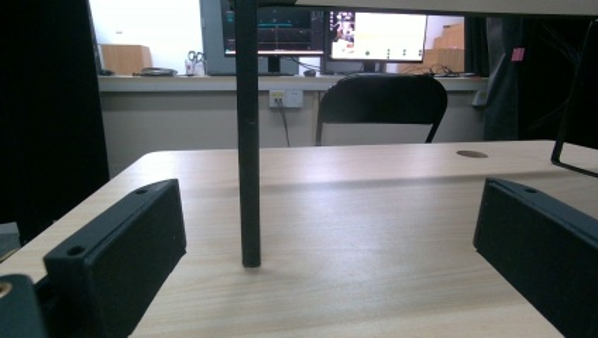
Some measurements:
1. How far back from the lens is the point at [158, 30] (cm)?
Looks like 330.4cm.
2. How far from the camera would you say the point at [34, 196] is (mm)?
Roughly 1087mm from the viewpoint.
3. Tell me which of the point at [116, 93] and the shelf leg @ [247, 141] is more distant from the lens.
That would be the point at [116, 93].
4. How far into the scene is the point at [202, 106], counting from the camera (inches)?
Around 59.1in.
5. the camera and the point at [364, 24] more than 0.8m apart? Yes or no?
yes
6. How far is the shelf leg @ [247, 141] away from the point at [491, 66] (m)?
~1.675m
